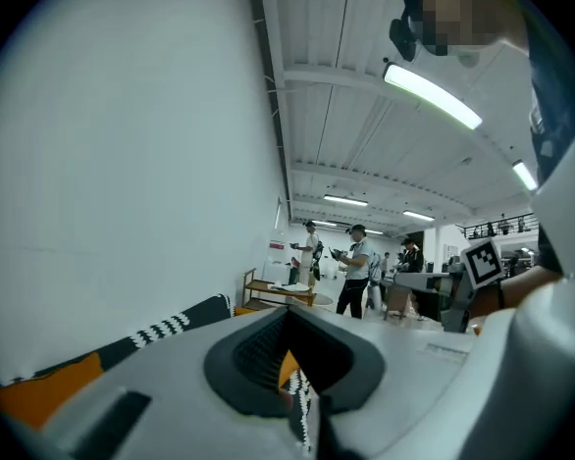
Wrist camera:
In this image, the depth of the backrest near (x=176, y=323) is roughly 20.0 in.
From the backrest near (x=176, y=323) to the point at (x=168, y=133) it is 31.5 in.
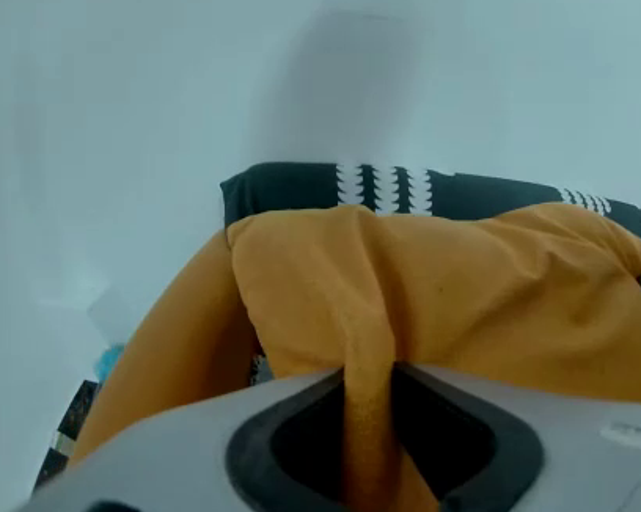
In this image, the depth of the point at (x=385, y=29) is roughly 12.1 in.
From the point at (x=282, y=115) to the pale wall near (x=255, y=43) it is 5.5 in.
